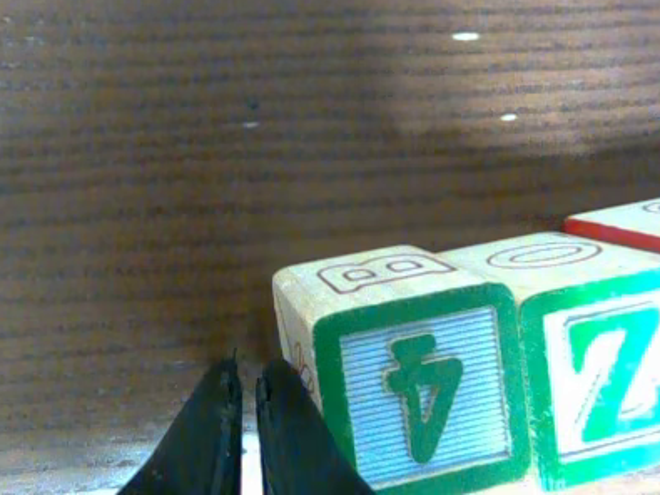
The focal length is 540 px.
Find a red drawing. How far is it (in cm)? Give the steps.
Location: (350, 276)
Endpoints: (326, 282), (436, 260)
Size in pixels = √((436 − 326)² + (282 − 260)²) = 112 px
Actual size ≈ 2.0 cm
Depth = focal length × actual size ÷ size in pixels = 540 × 2.0 ÷ 112 = 9.6 cm
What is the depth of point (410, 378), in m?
0.077
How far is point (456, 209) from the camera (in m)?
0.105
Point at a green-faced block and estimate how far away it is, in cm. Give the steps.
Location: (398, 321)
Endpoints: (308, 387), (519, 355)
Size in pixels = √((519 − 308)² + (387 − 355)²) = 213 px
Actual size ≈ 3.1 cm
Depth = focal length × actual size ÷ size in pixels = 540 × 3.1 ÷ 213 = 7.9 cm
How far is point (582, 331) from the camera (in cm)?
7.9
